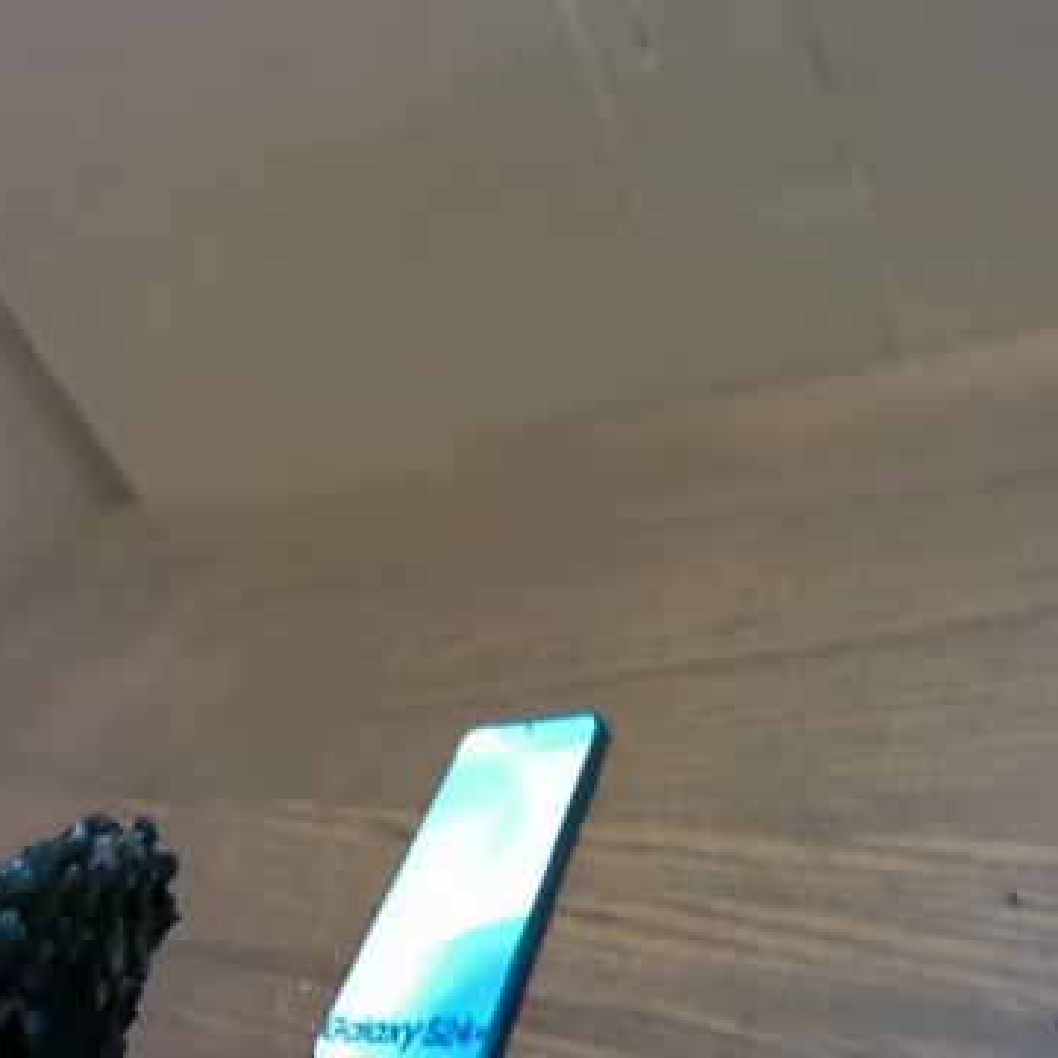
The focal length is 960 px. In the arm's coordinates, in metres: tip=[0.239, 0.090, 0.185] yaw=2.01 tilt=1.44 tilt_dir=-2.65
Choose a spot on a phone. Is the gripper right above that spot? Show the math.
Phone: at (427, 997)
Spot straight below the gripper: below the picture
Offset right in the picture: about -0.158 m
Offset up in the picture: about 0.130 m
Picture right, in the arm's axes = (cos(yaw), sin(yaw)) = (cos(2.01), sin(2.01)) = (-0.425, 0.905)
Picture up, in the arm's axes = (-sin(yaw), cos(yaw)) = (-0.905, -0.425)
Move = offset right * picture right + offset up * picture up = -0.158 * (-0.425, 0.905) + 0.130 * (-0.905, -0.425) = (-0.051, -0.198) m
Goal = tip + move = (0.239, 0.090) + (-0.051, -0.198) = (0.188, -0.108) m
Length of the move = sqrt((-0.051)^2 + (-0.198)^2) = 0.204 m
Lined up (within 0.02 m)? 0.204 >= 0.02, so no
